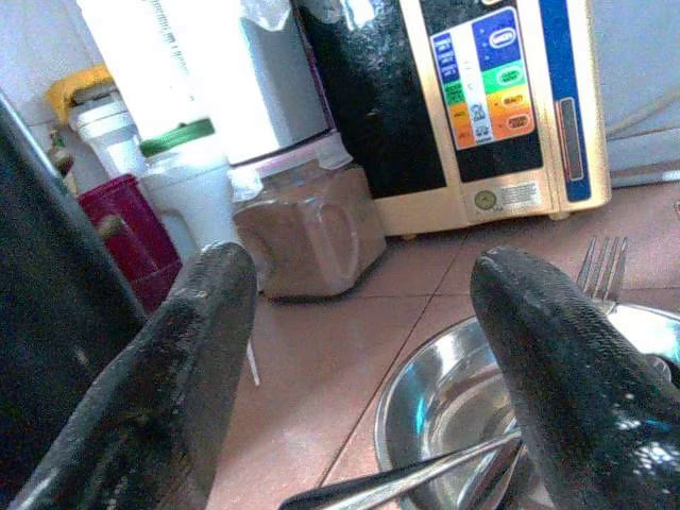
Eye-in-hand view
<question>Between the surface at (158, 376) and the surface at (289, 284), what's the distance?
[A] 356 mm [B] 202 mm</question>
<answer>[A] 356 mm</answer>
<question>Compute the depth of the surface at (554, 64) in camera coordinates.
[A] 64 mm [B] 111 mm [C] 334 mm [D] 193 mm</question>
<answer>[C] 334 mm</answer>
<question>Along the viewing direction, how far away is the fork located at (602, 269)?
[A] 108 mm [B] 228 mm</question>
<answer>[B] 228 mm</answer>
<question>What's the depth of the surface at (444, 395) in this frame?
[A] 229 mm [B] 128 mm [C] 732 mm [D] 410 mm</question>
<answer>[A] 229 mm</answer>
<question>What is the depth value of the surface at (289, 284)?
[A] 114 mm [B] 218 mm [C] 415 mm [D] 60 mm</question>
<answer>[C] 415 mm</answer>
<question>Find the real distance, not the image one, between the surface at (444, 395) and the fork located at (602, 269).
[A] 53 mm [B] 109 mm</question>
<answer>[B] 109 mm</answer>
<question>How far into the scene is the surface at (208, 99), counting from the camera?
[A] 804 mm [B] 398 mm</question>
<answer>[B] 398 mm</answer>
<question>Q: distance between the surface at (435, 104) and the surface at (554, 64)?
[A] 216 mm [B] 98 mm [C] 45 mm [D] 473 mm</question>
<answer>[B] 98 mm</answer>
